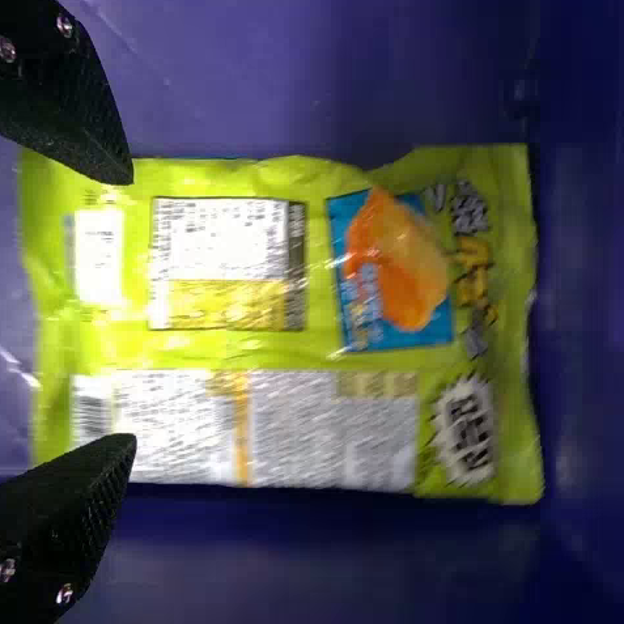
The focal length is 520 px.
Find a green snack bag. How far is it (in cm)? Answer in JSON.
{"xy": [293, 336], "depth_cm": 22.0}
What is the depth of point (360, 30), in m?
0.258
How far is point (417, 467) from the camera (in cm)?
22.7
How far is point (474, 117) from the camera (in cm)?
25.8
